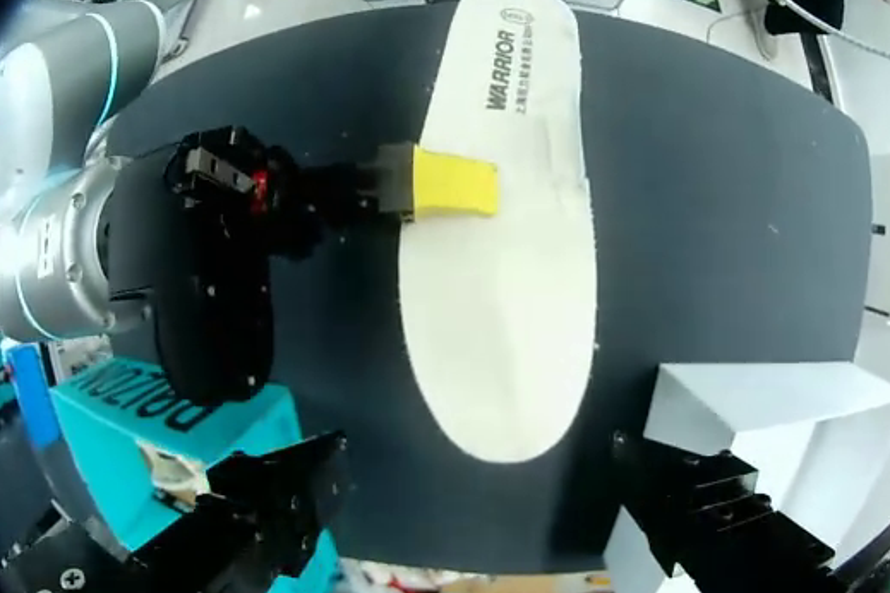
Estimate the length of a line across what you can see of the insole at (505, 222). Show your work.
Physical size ~ 7.6 cm
Opposite edges: (414, 222), (592, 222)
Apparent size = 592 - 414 = 178 px
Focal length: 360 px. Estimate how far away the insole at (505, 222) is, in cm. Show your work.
Distance = focal length * physical size / apparent size = 360 * 7.6 / 178 = 15.4 cm
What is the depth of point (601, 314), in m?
0.33
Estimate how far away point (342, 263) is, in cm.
32.2
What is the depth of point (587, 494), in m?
0.38
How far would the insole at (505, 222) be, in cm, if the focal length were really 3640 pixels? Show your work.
Distance = focal length * physical size / apparent size = 3640 * 7.6 / 178 = 155.4 cm
